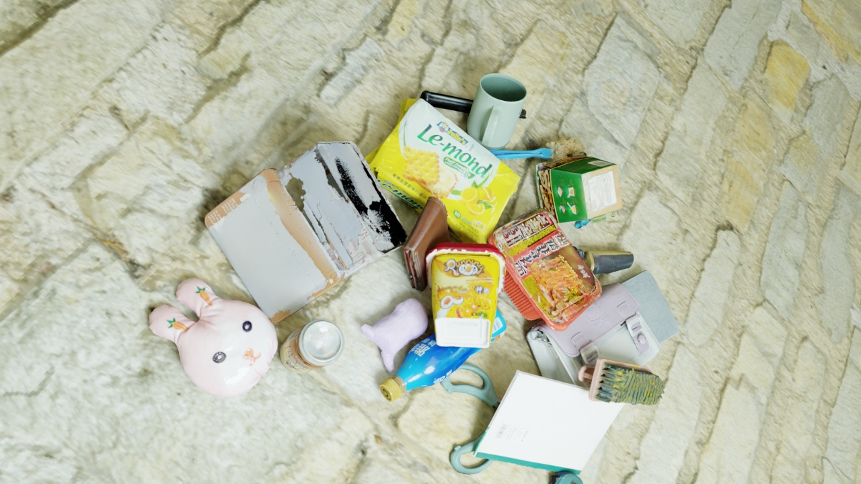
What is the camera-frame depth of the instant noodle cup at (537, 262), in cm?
100.2
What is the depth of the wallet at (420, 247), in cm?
92.2
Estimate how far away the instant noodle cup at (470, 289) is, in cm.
88.2
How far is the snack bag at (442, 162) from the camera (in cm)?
99.3
